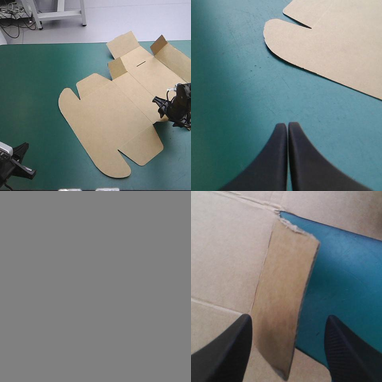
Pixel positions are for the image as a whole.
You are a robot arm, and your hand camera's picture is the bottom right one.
**Question:** What's the distance to the sheet located at (207, 250) from the camera position in inches?
**Answer:** ~7.0 inches

**Question:** What depth does the camera see the spot at (260, 248) at in inches?
**Answer:** ~6.8 inches

**Question:** From the camera's point of view, which is nearer: the spot at (263, 259) or the spot at (220, 342)?
**Answer:** the spot at (220, 342)

**Question:** Report the depth value at the spot at (247, 337). I need it in inches.
**Answer:** ~4.4 inches

**Question:** Determine the distance from the sheet located at (207, 250) to the spot at (205, 305). I need it in inches.
**Answer:** ~2.1 inches

**Question:** camera to the spot at (375, 375) distance pls
I need it in inches.
**Answer:** ~2.6 inches

